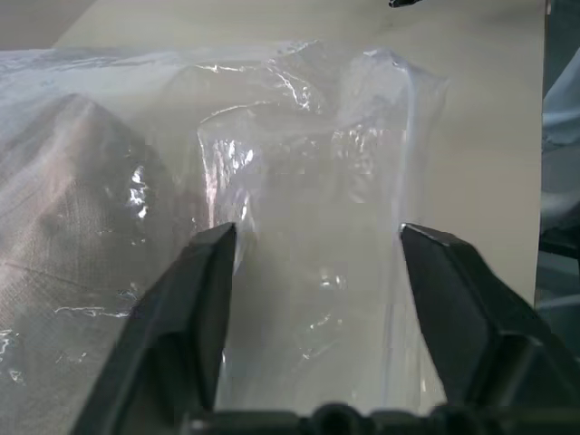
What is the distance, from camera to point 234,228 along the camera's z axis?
3.69 inches

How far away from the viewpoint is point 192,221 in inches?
5.16

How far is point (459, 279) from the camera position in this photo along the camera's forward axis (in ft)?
0.230

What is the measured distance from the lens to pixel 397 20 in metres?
0.264

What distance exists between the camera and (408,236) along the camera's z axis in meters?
0.102

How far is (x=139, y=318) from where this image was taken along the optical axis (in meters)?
0.063

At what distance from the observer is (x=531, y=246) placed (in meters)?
0.178

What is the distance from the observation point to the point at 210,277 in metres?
0.069

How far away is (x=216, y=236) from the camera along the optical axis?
83 millimetres
